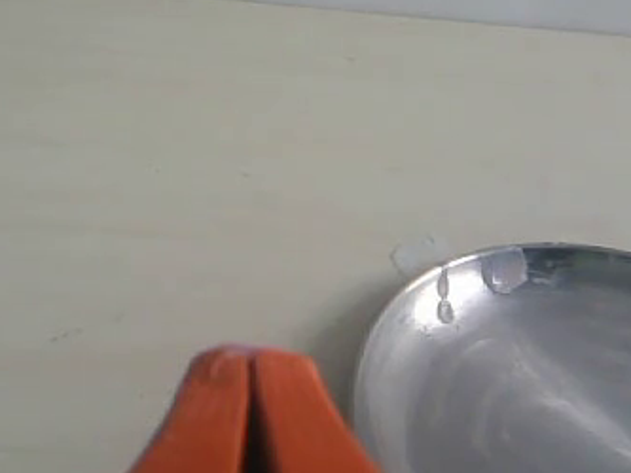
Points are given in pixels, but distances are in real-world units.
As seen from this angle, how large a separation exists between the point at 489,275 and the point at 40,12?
13.52 inches

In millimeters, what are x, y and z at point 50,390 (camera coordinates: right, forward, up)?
(-98, 342, -57)

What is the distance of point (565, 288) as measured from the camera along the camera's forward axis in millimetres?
437

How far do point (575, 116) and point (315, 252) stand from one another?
243 millimetres

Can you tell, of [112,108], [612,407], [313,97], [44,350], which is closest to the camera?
[44,350]

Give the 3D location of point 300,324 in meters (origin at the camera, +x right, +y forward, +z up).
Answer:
(-0.007, 0.396, -0.037)

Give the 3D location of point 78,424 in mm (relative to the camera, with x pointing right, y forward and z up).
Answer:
(-84, 332, -67)

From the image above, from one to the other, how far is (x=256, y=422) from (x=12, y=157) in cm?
38.9

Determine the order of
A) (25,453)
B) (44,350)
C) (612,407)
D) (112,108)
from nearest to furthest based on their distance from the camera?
(25,453) → (44,350) → (612,407) → (112,108)

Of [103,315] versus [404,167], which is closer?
[103,315]

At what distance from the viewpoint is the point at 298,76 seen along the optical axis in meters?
0.58

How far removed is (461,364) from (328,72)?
0.851 ft

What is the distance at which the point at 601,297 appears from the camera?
438mm

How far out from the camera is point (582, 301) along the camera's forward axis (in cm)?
43.4

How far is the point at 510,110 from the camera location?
23.10 inches

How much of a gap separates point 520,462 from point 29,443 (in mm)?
176

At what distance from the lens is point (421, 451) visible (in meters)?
0.34

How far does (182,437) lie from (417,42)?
58.2cm

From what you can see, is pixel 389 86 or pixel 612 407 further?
pixel 389 86

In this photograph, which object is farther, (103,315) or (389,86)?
(389,86)

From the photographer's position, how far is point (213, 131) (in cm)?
50.8

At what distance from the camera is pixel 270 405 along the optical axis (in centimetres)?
10.0

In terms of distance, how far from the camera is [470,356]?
0.39 m
